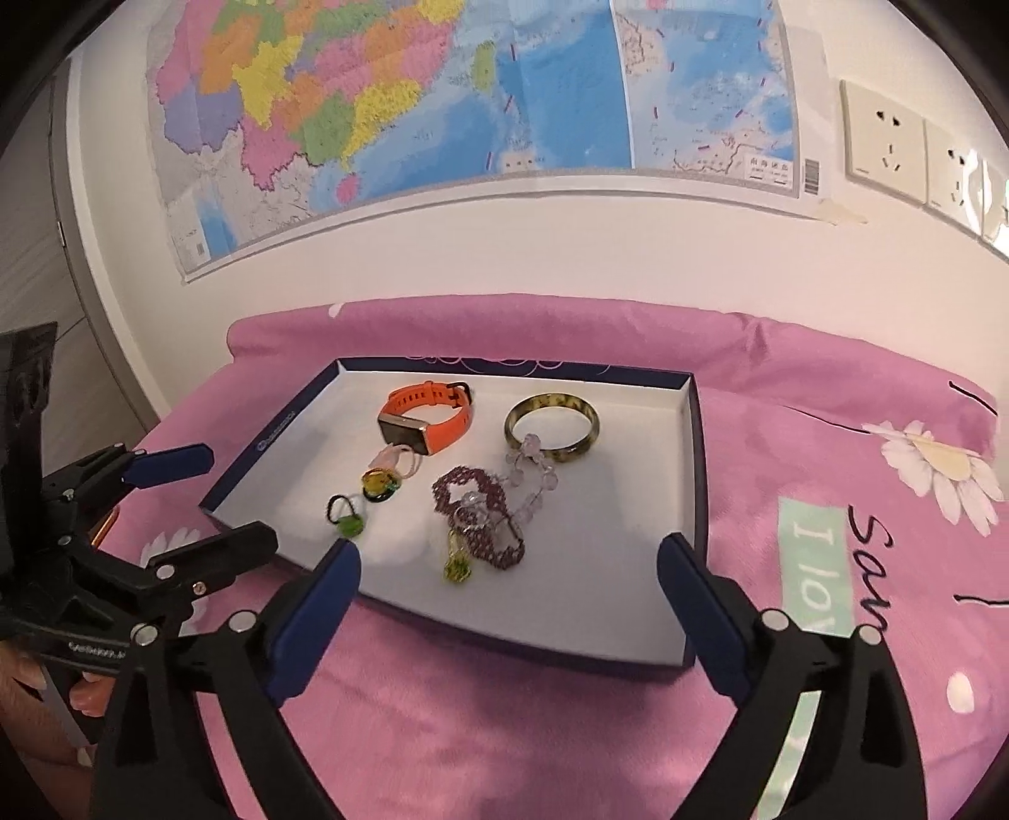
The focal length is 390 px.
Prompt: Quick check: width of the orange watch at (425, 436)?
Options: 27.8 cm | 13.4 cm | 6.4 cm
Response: 6.4 cm

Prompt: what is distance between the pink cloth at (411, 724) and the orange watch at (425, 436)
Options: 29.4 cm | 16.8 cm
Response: 16.8 cm

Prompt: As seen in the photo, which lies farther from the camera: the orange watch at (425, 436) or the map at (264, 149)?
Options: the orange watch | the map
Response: the map

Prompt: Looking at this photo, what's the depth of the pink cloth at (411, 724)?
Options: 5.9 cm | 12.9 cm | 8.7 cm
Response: 12.9 cm

